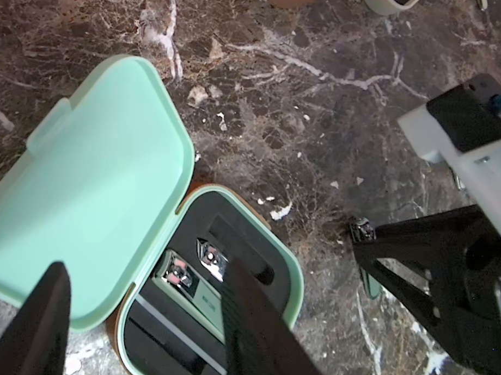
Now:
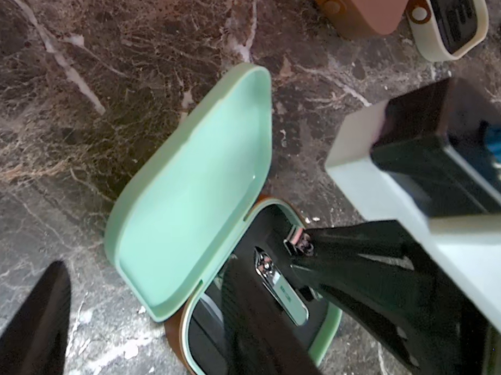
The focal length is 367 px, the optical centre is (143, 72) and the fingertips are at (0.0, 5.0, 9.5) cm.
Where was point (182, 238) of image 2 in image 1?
[102, 241]
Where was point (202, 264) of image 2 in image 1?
[134, 264]
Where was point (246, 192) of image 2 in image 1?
[175, 184]
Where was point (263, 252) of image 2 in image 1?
[206, 242]
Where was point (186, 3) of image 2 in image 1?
[93, 3]
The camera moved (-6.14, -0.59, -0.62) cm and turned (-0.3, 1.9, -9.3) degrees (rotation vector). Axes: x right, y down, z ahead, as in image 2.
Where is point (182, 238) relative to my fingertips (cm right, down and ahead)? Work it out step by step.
Same point in image 1: (102, 241)
Lens distortion: small
Corrected for the turn = (102, 241) rotated by (0.3, -1.9, 9.3) degrees = (63, 230)
Parallax in x = 63 - 182 = -119 px
Pixels from centre = 63 - 143 = -80 px
Depth = (focal length * move right - pixels from centre * move ahead) / parallax = (367 * (-6.14) - (-80) * (-0.62)) / (-119) = (-2253.38 - 49.6) / (-119) = -2302.98 / (-119) = 19.4 cm
Right of the camera: about 2.1 cm
Down from the camera: about 8.2 cm
Offset = (right, down, depth) - fingertips = (2.1, 8.2, 19.4) - (0.0, 5.0, 9.5) = (2.1, 3.2, 9.9) cm
Between the fingers? no
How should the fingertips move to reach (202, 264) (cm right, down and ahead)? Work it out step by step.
Same point in image 1: (134, 264)
Lens distortion: small
Corrected for the turn = (134, 264) rotated by (0.3, -1.9, 9.3) degrees = (91, 257)
Parallax in x = 91 - 202 = -111 px
Pixels from centre = 91 - 143 = -52 px
Depth = (focal length * move right - pixels from centre * move ahead) / parallax = (367 * (-6.14) - (-52) * (-0.62)) / (-111) = (-2253.38 - 32.24) / (-111) = -2285.62 / (-111) = 20.6 cm
Right of the camera: about 3.3 cm
Down from the camera: about 10.1 cm
Offset = (right, down, depth) - fingertips = (3.3, 10.1, 20.6) - (0.0, 5.0, 9.5) = (3.3, 5.1, 11.1) cm
Between the fingers? no
